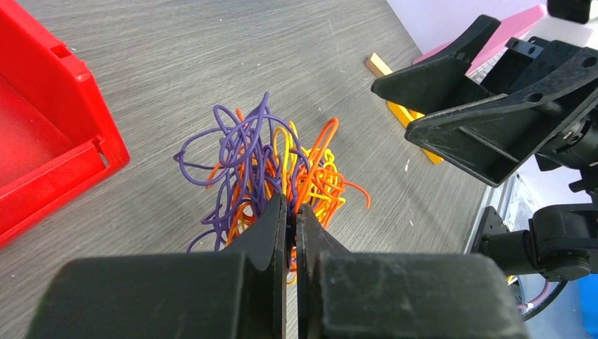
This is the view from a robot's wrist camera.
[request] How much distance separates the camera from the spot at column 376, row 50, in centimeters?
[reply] 52.1
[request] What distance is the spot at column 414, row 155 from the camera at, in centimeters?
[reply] 47.3
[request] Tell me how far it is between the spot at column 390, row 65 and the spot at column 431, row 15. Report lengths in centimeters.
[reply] 19.4
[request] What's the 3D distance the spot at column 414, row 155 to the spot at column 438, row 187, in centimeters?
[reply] 6.4
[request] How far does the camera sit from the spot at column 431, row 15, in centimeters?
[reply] 61.9
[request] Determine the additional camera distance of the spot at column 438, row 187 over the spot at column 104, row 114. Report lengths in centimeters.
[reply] 29.7
